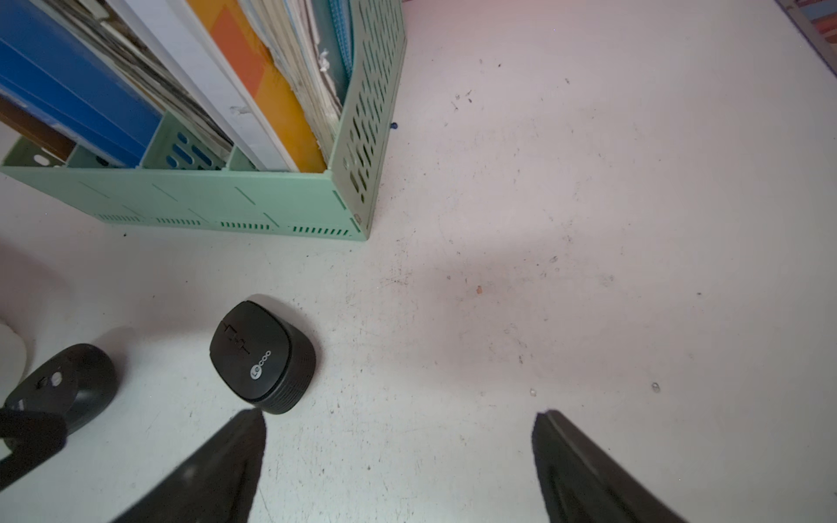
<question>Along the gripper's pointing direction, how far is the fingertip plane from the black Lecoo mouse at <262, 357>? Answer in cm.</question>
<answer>10.2 cm</answer>
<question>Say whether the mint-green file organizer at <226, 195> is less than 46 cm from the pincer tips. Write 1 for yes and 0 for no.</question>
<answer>1</answer>
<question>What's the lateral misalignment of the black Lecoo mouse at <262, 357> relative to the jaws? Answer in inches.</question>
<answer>Left by 4.2 in</answer>
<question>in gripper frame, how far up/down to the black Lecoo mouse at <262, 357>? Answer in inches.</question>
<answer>Down by 2.7 in</answer>
